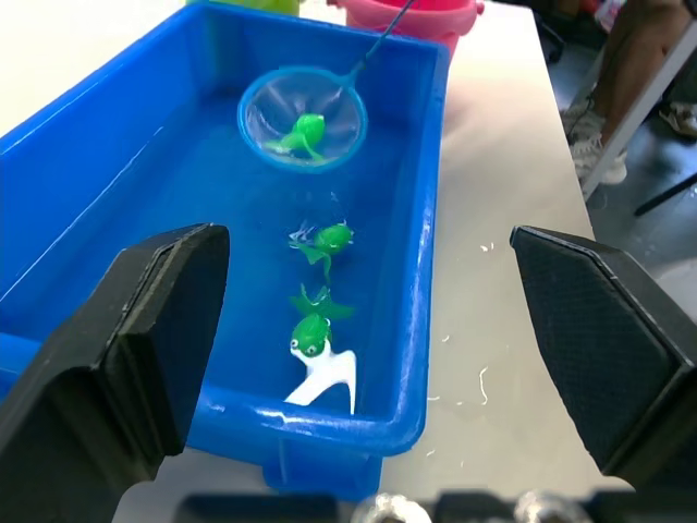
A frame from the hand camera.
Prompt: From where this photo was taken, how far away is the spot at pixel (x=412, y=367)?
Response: approximately 5.5 inches

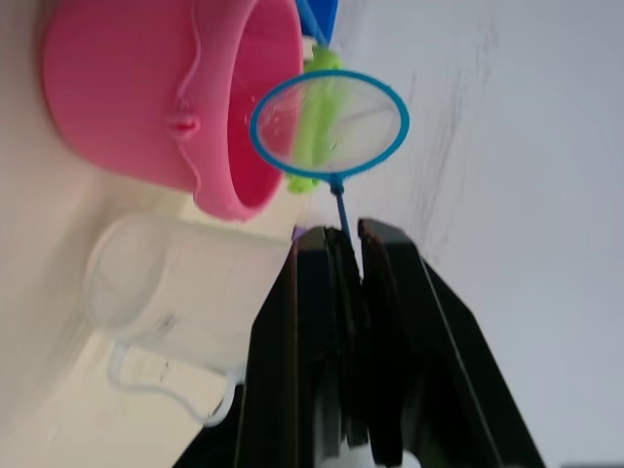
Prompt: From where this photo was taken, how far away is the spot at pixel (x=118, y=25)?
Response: approximately 5.6 inches

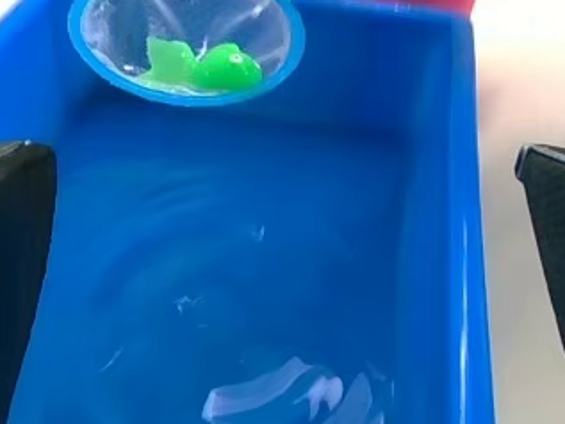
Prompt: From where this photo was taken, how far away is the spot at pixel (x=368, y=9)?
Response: approximately 11.8 inches

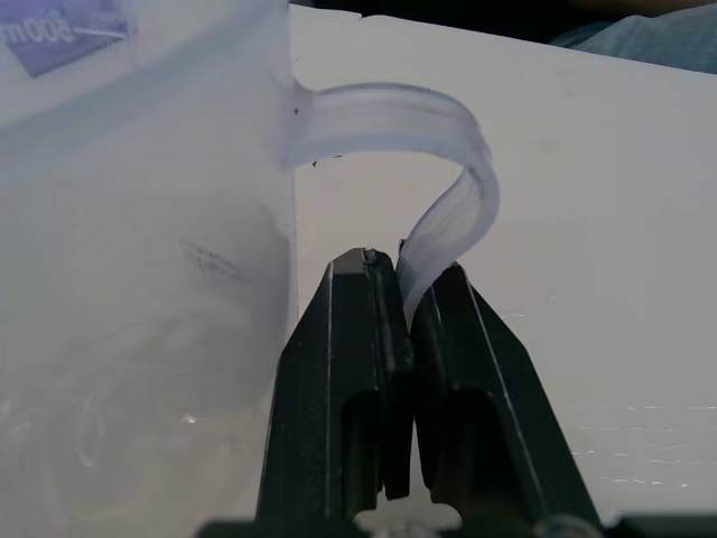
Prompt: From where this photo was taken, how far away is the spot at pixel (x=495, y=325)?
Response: approximately 2.5 inches

